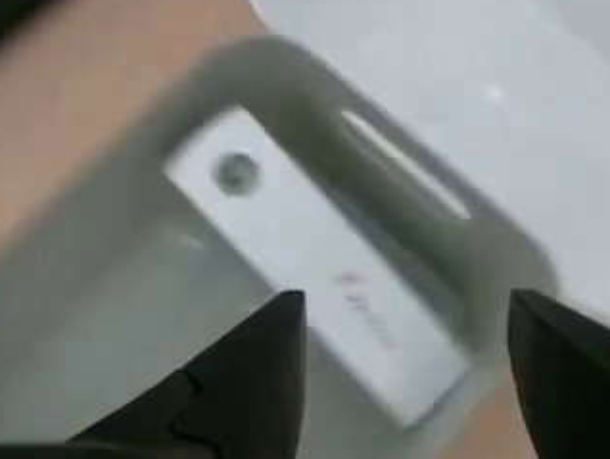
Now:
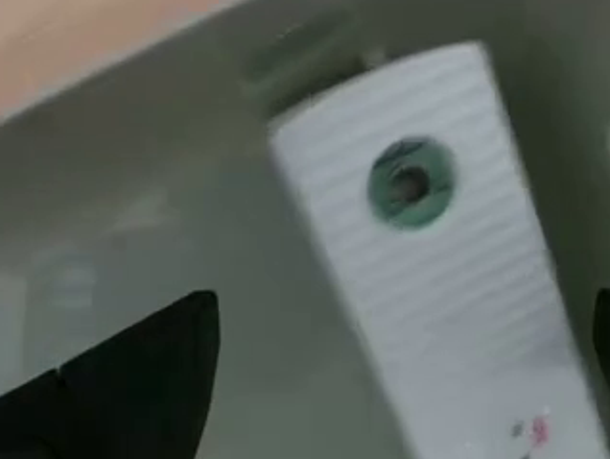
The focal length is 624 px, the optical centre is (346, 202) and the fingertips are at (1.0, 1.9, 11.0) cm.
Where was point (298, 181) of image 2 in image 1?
[185, 187]
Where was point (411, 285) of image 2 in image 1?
[257, 221]
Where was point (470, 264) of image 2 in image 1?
[283, 203]
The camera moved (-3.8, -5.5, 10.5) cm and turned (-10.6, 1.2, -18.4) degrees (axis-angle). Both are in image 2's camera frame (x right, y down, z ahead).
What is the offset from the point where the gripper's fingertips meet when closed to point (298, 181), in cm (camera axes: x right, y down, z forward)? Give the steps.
In image 1: (185, 187)
Lens distortion: small
With the camera's turn undone = (185, 187) rotated by (10.6, -1.2, 18.4) degrees = (198, 17)
Shift in y = 17 - 181 = -164 px
Pixels from centre = 17 - 202 = -185 px
Depth = (focal length * move down - pixels from centre * move ahead) / shift = (624 * (-5.5) - (-185) * 10.5) / (-164) = (-3432 - (-1942.5)) / (-164) = -1489.5 / (-164) = 9.1 cm
Right of the camera = (x - centre x) * depth / focal length = (298 - 346) * 9.1 / 624 = -0.7 cm
Down from the camera = (y - centre y) * depth / focal length = (181 - 202) * 9.1 / 624 = -0.3 cm
From the fingertips = (right, down, depth) - fingertips = (-0.7, -0.3, 9.1) - (1.0, 1.9, 11.0) = (-1.7, -2.2, -1.9) cm
If I closed now, would that point be between the fingertips? no
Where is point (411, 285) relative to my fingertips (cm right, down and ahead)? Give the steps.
In image 1: (257, 221)
Lens distortion: small
With the camera's turn undone = (257, 221) rotated by (10.6, -1.2, 18.4) degrees = (259, 75)
Shift in y = 75 - 285 = -210 px
Pixels from centre = 75 - 202 = -127 px
Depth = (focal length * move down - pixels from centre * move ahead) / shift = (624 * (-5.5) - (-127) * 10.5) / (-210) = (-3432 - (-1333.5)) / (-210) = -2098.5 / (-210) = 10.0 cm
Right of the camera = (x - centre x) * depth / focal length = (411 - 346) * 10.0 / 624 = 1.0 cm
Down from the camera = (y - centre y) * depth / focal length = (285 - 202) * 10.0 / 624 = 1.3 cm
From the fingertips = (right, down, depth) - fingertips = (1.0, 1.3, 10.0) - (1.0, 1.9, 11.0) = (0.0, -0.6, -1.0) cm
If I closed now, would that point be between the fingertips? yes
